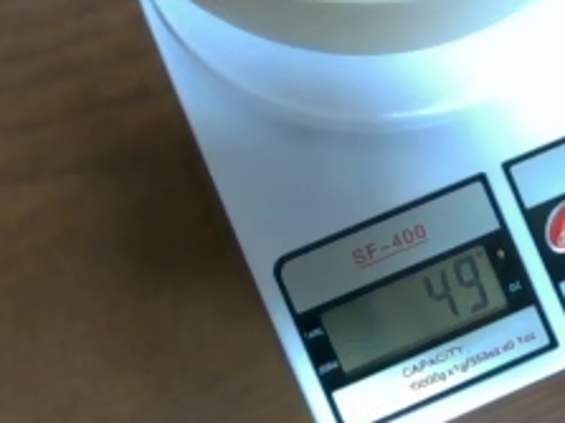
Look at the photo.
The spot at pixel [297, 406]: less than 300 millimetres from camera?
Answer: Yes.
How far is the spot at pixel [234, 274] from me, looking through this camera?
Answer: Roughly 262 millimetres.
Range to the spot at pixel [368, 140]?
Answer: Roughly 245 millimetres.
Report the point-to-point distance between the spot at pixel [368, 140] and the spot at pixel [267, 414].
Answer: Roughly 88 millimetres.
What distance separates the spot at pixel [257, 366] from the camera?
Answer: Roughly 254 millimetres.
Report the depth value at the spot at pixel [267, 414].
Answer: Roughly 250 millimetres.
How far off is the spot at pixel [79, 79] from whoever took this picture?
Answer: Roughly 283 millimetres.
Quick one: depth of the spot at pixel [239, 421]?
Answer: Roughly 250 millimetres.
